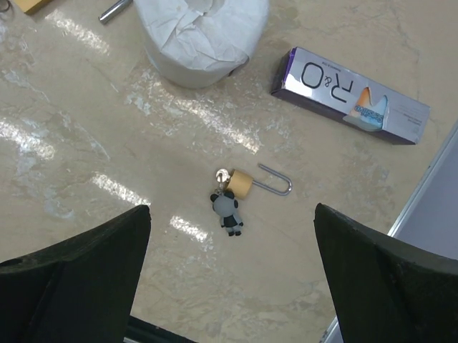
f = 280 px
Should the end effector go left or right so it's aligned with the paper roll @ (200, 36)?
left
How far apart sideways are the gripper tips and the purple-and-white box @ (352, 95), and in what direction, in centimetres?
13.1cm to the right
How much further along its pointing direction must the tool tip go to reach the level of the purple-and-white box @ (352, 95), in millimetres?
roughly 185mm
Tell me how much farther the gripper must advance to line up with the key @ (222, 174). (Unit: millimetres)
roughly 133mm
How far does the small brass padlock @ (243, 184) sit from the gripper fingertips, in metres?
roughly 0.179m
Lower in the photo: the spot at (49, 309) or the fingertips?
the spot at (49, 309)
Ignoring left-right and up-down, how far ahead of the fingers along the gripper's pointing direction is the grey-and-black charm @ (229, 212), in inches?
roughly 3.7in
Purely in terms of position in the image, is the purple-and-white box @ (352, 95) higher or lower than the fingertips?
higher
